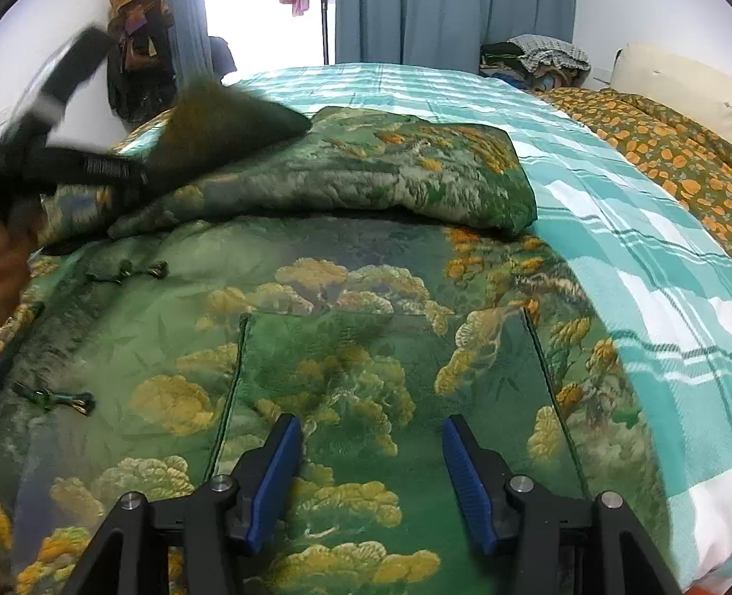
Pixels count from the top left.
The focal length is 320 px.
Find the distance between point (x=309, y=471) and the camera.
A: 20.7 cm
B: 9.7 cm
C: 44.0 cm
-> B
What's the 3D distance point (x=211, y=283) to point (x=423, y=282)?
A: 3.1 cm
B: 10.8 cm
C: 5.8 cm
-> B
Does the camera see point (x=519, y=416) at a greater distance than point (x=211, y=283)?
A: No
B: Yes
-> A
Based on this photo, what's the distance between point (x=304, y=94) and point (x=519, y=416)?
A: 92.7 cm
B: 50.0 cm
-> A
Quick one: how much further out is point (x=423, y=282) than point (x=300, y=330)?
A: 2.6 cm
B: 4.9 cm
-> A
